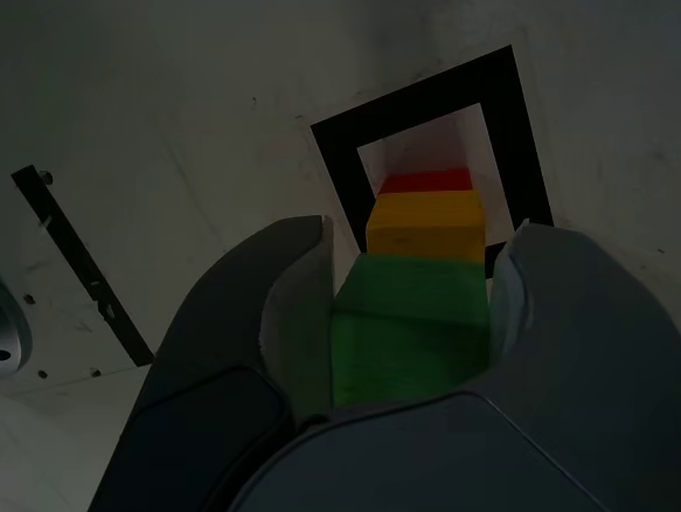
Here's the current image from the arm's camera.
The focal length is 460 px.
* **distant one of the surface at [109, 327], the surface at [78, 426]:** the surface at [78, 426]
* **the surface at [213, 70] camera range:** 23 cm
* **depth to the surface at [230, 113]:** 23 cm
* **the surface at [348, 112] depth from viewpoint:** 22 cm
